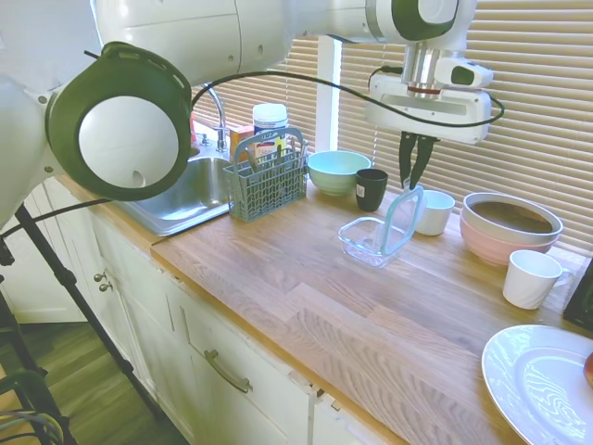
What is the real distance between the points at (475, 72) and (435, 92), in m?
0.062
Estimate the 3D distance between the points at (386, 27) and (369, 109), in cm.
17.6
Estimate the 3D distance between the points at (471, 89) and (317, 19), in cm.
23.5
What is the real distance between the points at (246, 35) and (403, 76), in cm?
31.4
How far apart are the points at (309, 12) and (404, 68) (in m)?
0.170
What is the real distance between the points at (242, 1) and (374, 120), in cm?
36.0
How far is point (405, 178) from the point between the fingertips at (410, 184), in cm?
1.7
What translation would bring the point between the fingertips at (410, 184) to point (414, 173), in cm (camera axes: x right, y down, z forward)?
0.1, -1.5, -2.3
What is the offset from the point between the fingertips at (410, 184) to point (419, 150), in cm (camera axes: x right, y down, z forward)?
0.2, -5.1, -4.1
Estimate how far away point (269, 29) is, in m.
0.338
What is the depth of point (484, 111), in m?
0.506
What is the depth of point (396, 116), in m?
0.598
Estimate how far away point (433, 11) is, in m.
0.441
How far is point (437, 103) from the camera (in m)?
0.550
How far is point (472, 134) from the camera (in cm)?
52.8
